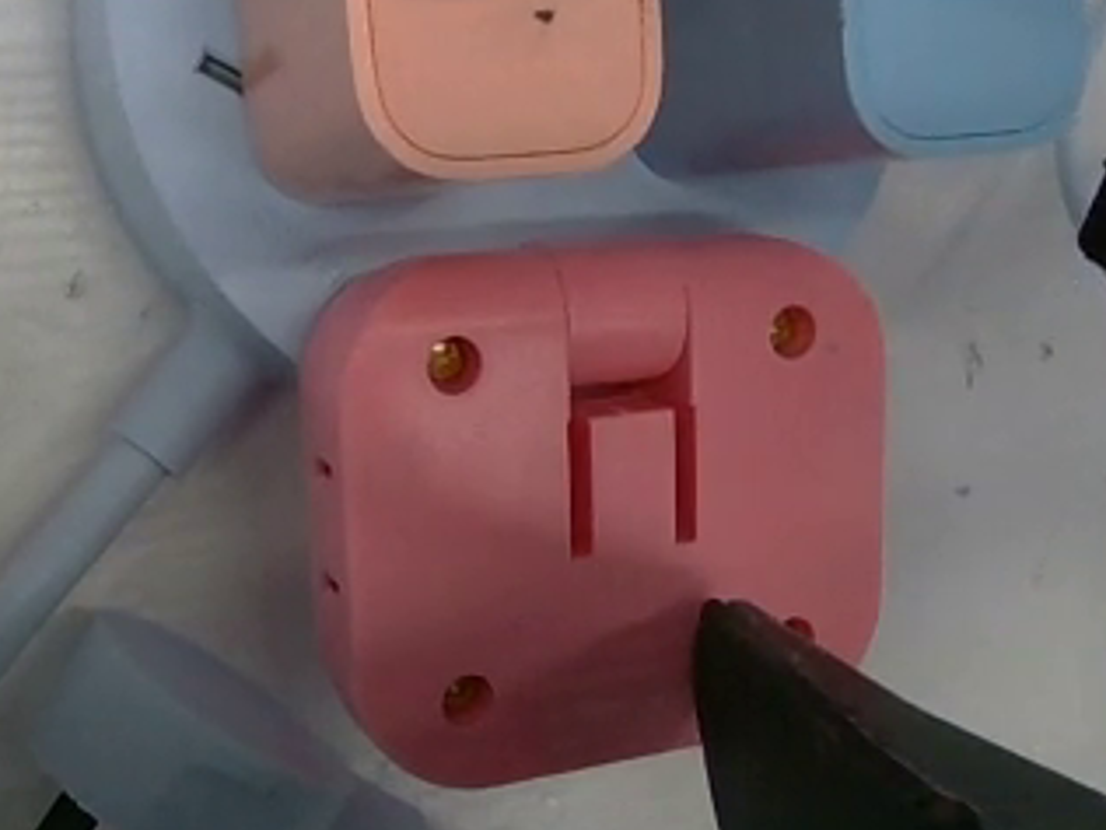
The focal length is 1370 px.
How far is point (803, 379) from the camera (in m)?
0.150
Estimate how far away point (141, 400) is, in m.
0.166
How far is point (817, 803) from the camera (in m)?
0.109
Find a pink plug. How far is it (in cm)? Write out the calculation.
Pixel: (572, 446)
Edges: (312, 530), (881, 491)
Apparent size = √((881 − 312)² + (530 − 491)²) = 570 px
Actual size ≈ 6.5 cm
Distance from the camera = focal length × actual size / apparent size = 1370 × 6.5 / 570 = 15.6 cm
